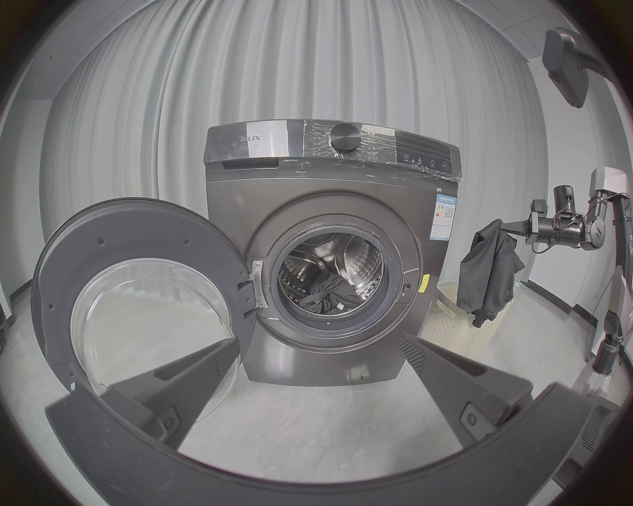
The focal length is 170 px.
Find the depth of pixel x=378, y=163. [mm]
Roughly 302 mm
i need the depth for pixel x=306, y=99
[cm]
Roughly 67.8 cm
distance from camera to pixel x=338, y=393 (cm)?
Roughly 53.3 cm
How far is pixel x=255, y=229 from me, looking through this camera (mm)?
Roughly 355 mm
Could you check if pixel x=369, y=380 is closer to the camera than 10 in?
No
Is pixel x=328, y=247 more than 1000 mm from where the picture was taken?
No
